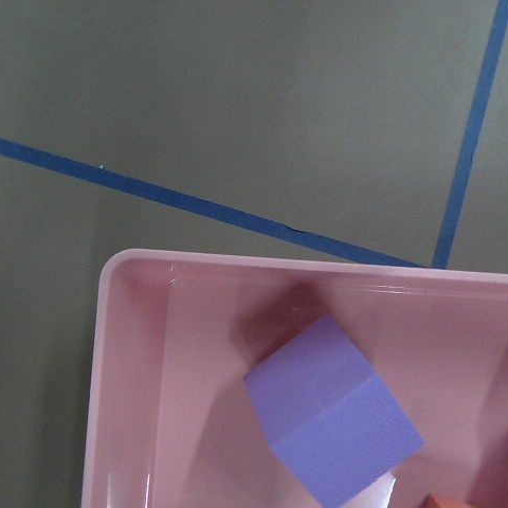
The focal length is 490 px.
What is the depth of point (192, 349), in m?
0.305
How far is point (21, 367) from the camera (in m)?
0.304
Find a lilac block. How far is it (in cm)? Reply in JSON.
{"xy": [334, 423], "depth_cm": 23.9}
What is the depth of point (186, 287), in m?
0.306
